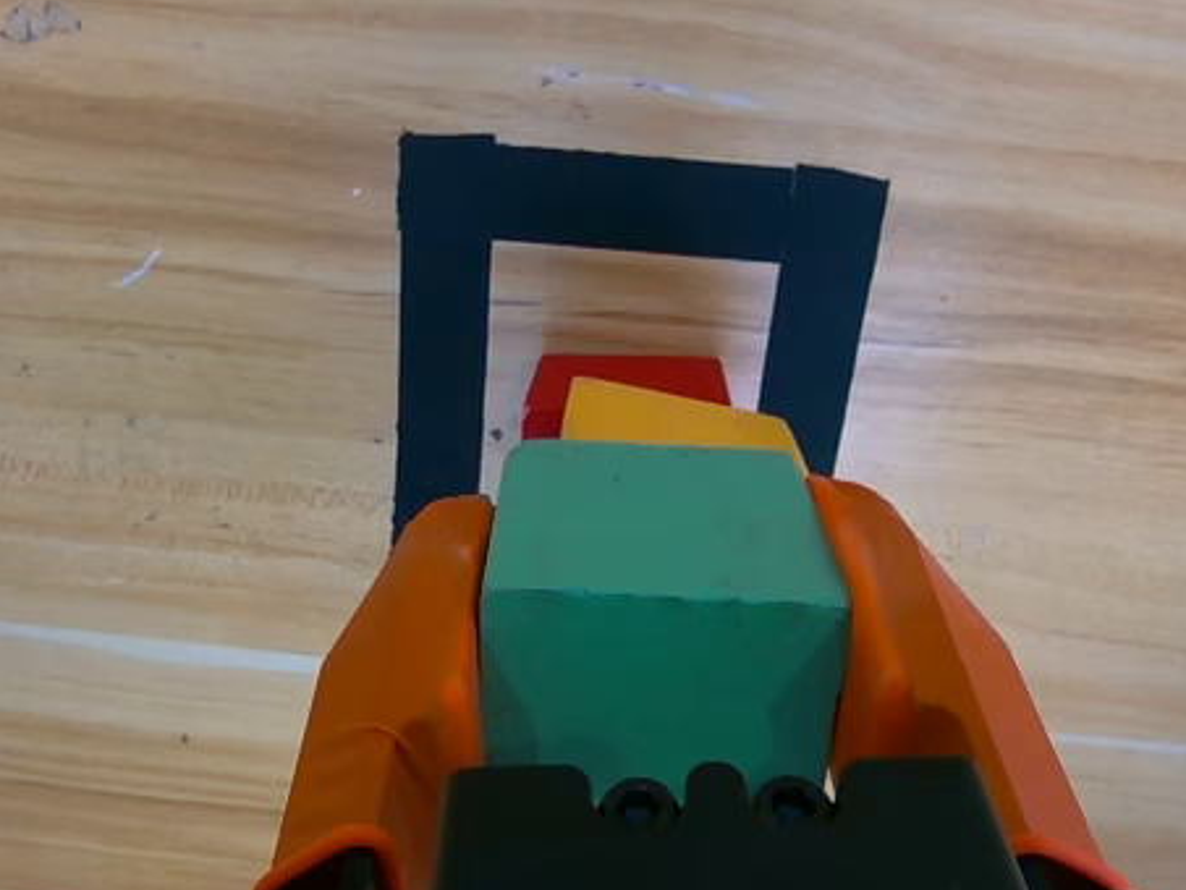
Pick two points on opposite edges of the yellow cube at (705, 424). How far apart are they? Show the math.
True size ≈ 3.9 cm
Edges: (566, 407), (792, 436)
Size in the image = √((792 - 566)² + (436 - 407)²) = 228 px
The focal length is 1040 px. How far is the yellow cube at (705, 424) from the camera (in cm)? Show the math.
Depth = focal length × true size / size in the image = 1040 × 3.9 / 228 = 17.8 cm
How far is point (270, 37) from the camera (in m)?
0.21
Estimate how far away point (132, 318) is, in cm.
23.3
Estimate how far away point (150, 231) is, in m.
0.23
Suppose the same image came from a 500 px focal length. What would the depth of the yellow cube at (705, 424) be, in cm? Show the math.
Depth = focal length × true size / size in the image = 500 × 3.9 / 228 = 8.6 cm
